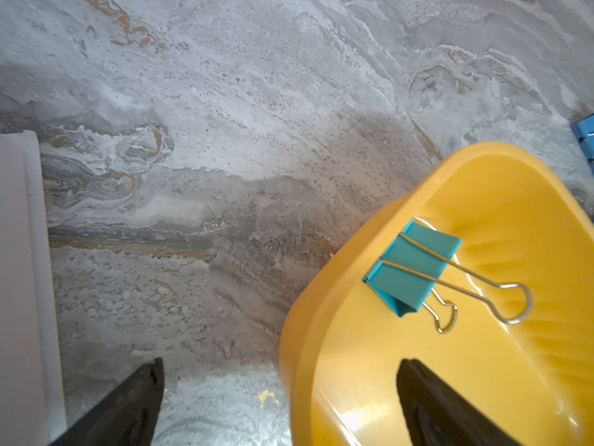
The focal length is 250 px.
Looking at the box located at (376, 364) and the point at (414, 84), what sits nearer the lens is the box located at (376, 364).
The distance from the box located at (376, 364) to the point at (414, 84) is 0.18 m.
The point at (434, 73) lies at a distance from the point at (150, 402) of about 0.25 m.
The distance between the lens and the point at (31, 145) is 0.11 m.
